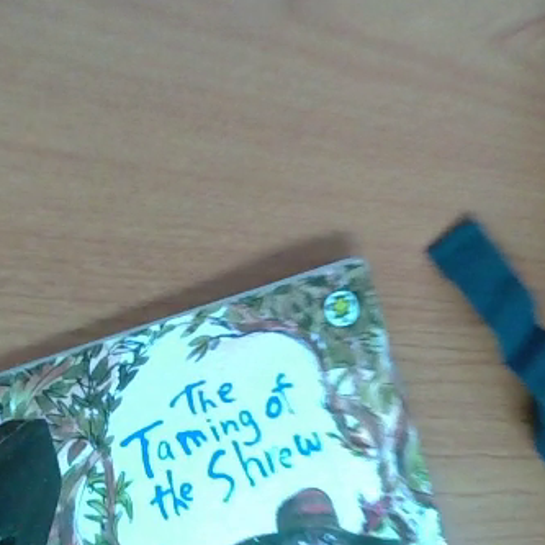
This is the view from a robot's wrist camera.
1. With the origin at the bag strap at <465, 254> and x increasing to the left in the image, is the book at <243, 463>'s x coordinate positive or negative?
positive
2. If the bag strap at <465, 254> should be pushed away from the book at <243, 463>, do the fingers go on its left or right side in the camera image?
left
